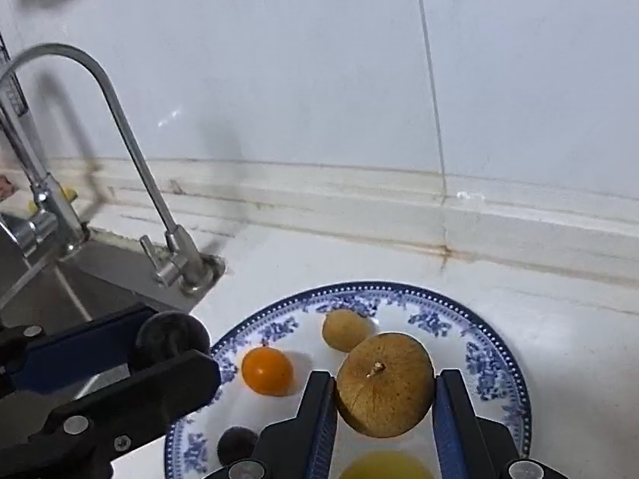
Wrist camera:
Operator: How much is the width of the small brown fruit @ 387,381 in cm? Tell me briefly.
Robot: 2.4 centimeters wide.
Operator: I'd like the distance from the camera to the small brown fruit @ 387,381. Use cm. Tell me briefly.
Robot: It's 10.9 centimeters away.
